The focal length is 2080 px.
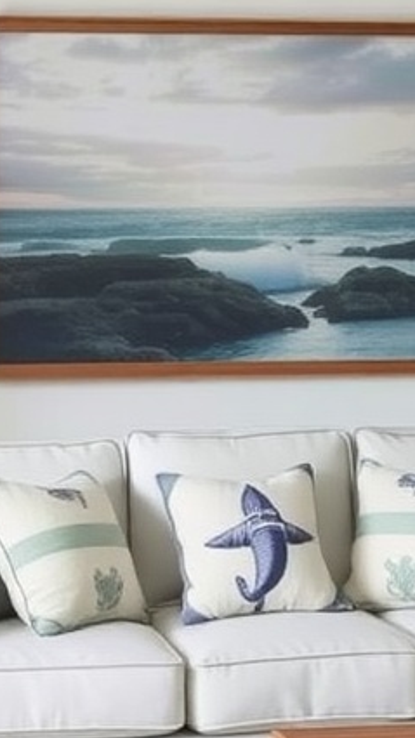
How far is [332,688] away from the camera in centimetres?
440

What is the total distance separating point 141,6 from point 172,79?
208mm

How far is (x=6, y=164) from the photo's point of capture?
17.8 feet

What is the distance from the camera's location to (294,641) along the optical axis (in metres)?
4.44

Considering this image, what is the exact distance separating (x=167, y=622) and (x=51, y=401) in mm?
958

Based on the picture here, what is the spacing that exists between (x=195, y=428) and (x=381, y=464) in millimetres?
693

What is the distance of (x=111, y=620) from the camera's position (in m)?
4.60

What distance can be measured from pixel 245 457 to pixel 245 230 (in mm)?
779

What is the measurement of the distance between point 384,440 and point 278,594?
615mm

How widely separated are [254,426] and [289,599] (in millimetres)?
979

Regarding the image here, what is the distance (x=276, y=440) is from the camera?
5.08 metres

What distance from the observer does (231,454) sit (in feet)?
16.5

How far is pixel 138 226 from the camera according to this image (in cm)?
549

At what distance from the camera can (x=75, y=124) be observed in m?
5.45

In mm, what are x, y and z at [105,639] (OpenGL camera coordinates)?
(-217, -573, -4416)

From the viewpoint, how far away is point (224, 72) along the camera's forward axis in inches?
217

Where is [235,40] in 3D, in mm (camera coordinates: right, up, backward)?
(74, 870, -5514)

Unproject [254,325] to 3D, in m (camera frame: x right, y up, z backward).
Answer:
(0.13, 0.12, -5.55)
